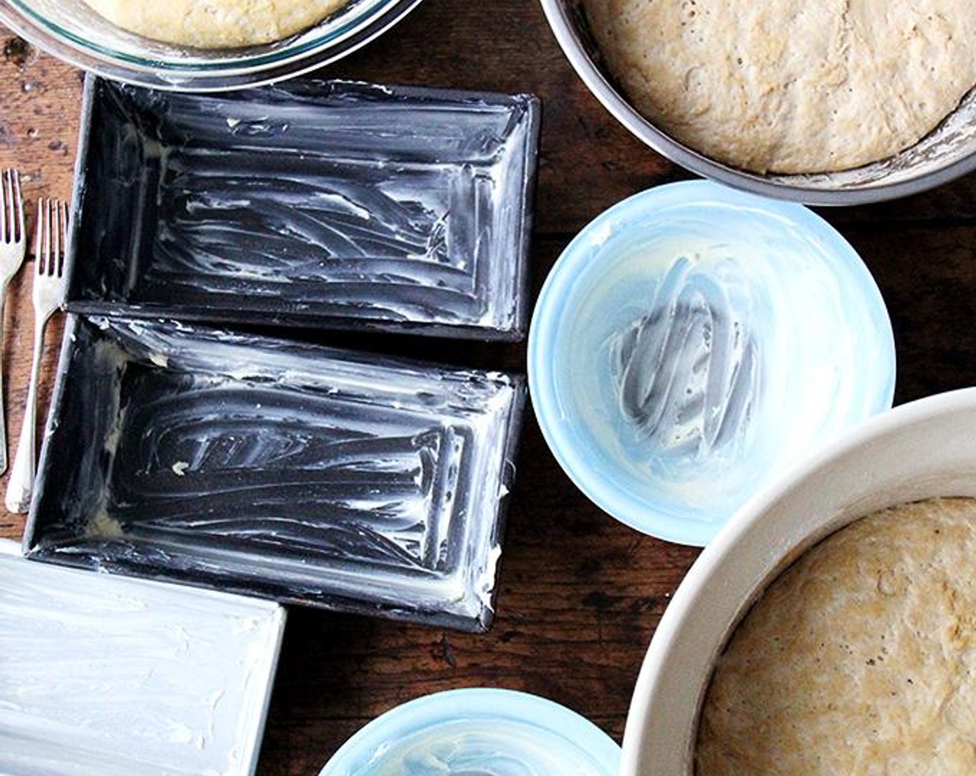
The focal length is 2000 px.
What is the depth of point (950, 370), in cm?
98.7
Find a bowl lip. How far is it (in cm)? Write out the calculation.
Pixel: (555, 305)
Opposite edges: (561, 467), (798, 203)
Span in pixels = √((798 - 561)² + (467 - 203)²) = 355 px
Actual span ≈ 17.2 cm
Distance from the camera = focal length × actual span / span in pixels = 2000 × 17.2 / 355 = 96.9 cm
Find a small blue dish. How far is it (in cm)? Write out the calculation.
Pixel: (701, 353)
Opposite edges: (552, 447), (856, 253)
Span in pixels = √((856 - 552)² + (447 - 253)²) = 361 px
Actual span ≈ 17.9 cm
Distance from the camera = focal length × actual span / span in pixels = 2000 × 17.9 / 361 = 99.2 cm
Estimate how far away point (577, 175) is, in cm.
99.0
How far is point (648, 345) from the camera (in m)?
1.000
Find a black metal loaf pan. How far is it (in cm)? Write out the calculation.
Pixel: (278, 470)
Opposite edges: (48, 436), (504, 501)
Span in pixels = √((504 - 48)² + (501 - 436)²) = 461 px
Actual span ≈ 22.9 cm
Distance from the camera = focal length × actual span / span in pixels = 2000 × 22.9 / 461 = 99.3 cm
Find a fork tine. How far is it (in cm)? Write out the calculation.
Pixel: (40, 235)
Opposite edges: (38, 274), (41, 197)
Span in pixels = √((41 - 38)² + (274 - 197)²) = 77 px
Actual span ≈ 3.8 cm
Distance from the camera = focal length × actual span / span in pixels = 2000 × 3.8 / 77 = 98.7 cm
